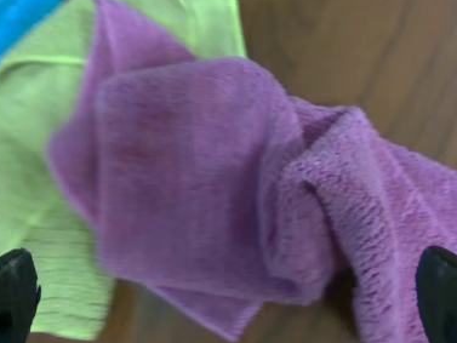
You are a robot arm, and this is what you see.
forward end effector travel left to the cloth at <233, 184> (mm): 99
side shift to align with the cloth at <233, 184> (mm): right 6
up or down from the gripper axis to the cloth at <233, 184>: down
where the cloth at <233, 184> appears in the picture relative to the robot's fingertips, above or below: above
